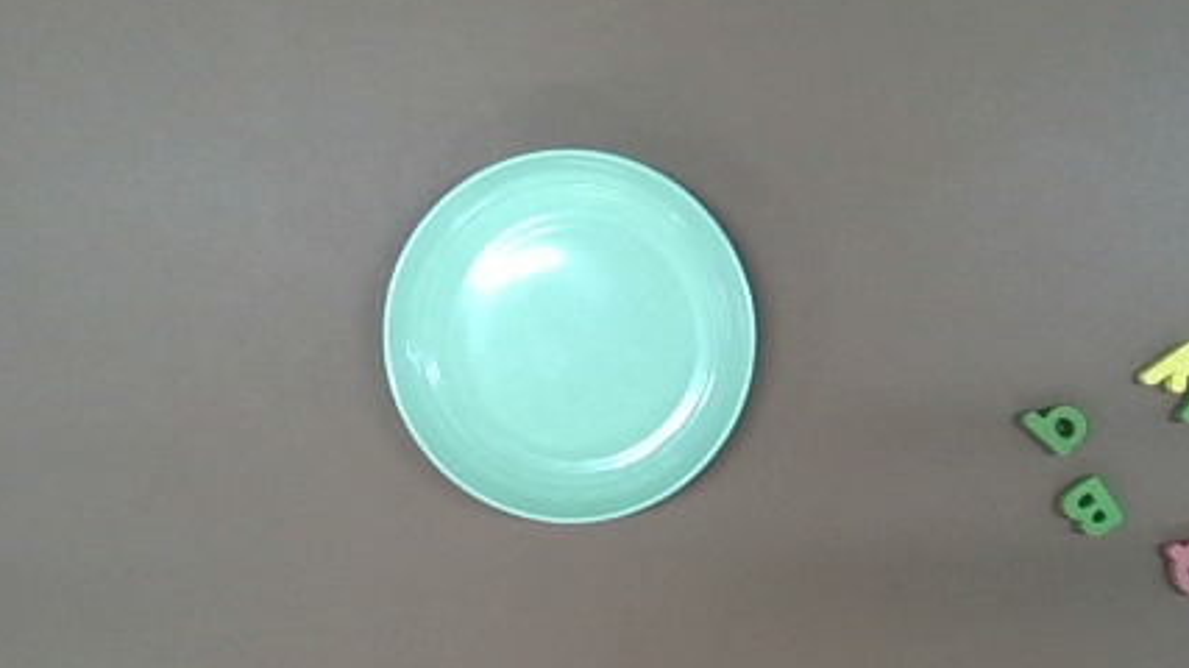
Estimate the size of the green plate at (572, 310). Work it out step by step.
Real size ≈ 19.9 cm
Opposite edges: (569, 151), (569, 521)
Size in pixels = 521 - 151 = 370 px
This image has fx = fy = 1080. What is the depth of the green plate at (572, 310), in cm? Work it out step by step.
Depth = focal length · real size / size in pixels = 1080 · 19.9 / 370 = 58.1 cm
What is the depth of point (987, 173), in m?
0.582
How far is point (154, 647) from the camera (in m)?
0.638
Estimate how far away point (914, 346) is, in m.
0.597
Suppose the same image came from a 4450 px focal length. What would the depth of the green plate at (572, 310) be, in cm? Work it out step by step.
Depth = focal length · real size / size in pixels = 4450 · 19.9 / 370 = 239.3 cm
